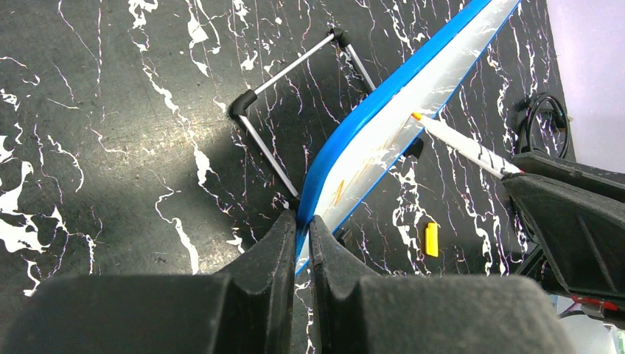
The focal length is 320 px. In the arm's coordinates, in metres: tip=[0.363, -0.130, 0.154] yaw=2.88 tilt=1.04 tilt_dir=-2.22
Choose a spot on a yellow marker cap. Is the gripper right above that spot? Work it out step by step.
Yellow marker cap: at (432, 240)
Spot straight below the gripper: (215, 207)
Gap right in the image ≈ 0.271 m
Gap up in the image ≈ -0.045 m
Image right, in the arm's axes = (cos(yaw), sin(yaw)) = (cos(2.88), sin(2.88)) = (-0.966, 0.259)
Image up, in the arm's axes = (-sin(yaw), cos(yaw)) = (-0.259, -0.966)
Move = gap right * image right + gap up * image up = 0.271 * (-0.966, 0.259) + (-0.045) * (-0.259, -0.966) = (-0.250, 0.114) m
Goal = tip + move = (0.363, -0.130) + (-0.250, 0.114) = (0.113, -0.016) m
Distance to move = sqrt((-0.250)^2 + 0.114^2) = 0.275 m
Lined up (within 0.02 m)? 0.275 >= 0.02, so no
